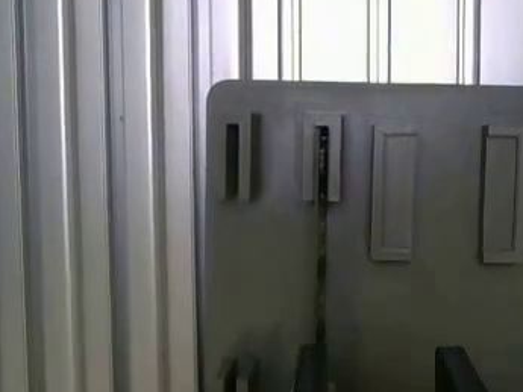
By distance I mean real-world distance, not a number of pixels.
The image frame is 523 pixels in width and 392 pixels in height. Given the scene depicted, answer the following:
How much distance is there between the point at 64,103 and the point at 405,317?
18.0cm

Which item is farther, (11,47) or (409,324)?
(11,47)

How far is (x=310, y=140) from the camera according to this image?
23.5cm

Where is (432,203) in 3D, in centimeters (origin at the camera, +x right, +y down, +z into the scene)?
(7.4, 0.3, 25.3)

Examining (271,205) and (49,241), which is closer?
(271,205)

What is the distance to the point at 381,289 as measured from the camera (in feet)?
0.852

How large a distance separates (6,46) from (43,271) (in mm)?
103

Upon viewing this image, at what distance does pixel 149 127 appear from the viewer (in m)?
0.274

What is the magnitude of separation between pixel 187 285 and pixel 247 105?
3.39 inches

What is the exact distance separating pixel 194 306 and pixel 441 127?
0.447 ft

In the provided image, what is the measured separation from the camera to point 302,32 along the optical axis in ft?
0.856

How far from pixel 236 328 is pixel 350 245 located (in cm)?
6.3

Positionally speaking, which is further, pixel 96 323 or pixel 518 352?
pixel 96 323

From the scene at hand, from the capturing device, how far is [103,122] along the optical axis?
27.7cm

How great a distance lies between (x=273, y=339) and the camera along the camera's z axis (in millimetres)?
270

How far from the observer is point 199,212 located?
27.5cm

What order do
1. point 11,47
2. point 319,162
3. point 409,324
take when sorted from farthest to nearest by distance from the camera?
point 11,47, point 409,324, point 319,162

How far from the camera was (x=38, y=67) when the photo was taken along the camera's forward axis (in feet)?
0.918

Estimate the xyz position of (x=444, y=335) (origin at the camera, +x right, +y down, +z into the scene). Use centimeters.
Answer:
(8.1, 6.2, 25.7)

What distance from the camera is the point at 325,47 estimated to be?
0.260 m

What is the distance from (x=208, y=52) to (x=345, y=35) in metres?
0.061

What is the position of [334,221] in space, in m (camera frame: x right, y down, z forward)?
(0.032, 0.011, 0.260)

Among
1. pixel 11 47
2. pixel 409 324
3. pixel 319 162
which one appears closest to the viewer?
pixel 319 162
